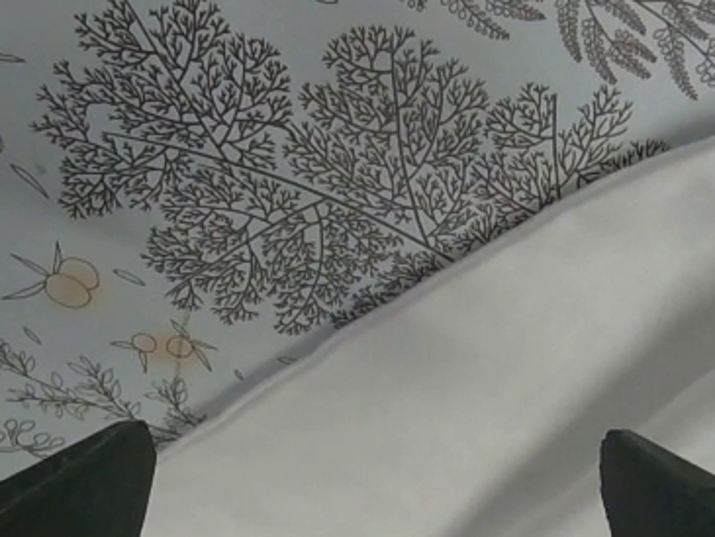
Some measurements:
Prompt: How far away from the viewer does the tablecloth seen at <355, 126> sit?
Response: 0.169m

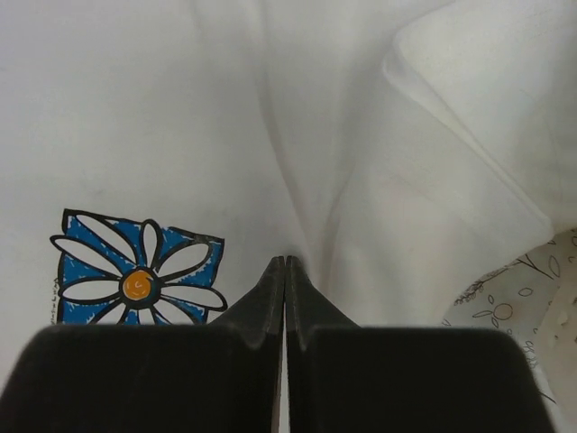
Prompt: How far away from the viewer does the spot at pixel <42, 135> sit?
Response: 0.149m

